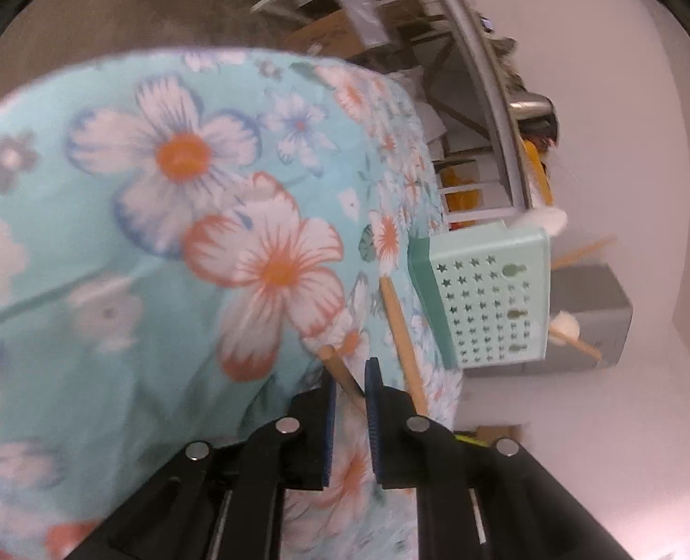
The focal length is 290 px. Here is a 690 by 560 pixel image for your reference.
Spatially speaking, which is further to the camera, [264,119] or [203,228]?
[264,119]

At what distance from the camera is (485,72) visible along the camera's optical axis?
0.63 meters

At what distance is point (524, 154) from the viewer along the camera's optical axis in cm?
71.2

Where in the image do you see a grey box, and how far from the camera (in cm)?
[590, 322], 142.4 cm

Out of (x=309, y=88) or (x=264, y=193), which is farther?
(x=309, y=88)

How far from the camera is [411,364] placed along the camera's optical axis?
0.734 ft

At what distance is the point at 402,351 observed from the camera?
0.21 metres

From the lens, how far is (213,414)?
0.223 feet

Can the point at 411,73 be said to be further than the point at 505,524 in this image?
Yes

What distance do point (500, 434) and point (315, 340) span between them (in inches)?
71.11

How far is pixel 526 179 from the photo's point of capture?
0.72 m

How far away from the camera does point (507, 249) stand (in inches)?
9.23

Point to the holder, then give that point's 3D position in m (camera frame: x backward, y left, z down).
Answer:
(491,293), at (-0.267, -0.147, 0.012)

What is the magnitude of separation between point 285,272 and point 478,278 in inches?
8.73

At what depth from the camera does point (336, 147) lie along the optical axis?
0.478ft

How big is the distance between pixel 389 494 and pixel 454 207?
1871 mm

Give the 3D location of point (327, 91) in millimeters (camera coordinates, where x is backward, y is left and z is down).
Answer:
(-147, 10, -113)

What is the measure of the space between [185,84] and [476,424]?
2295mm

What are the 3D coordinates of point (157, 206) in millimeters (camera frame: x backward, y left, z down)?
(-62, 48, -20)
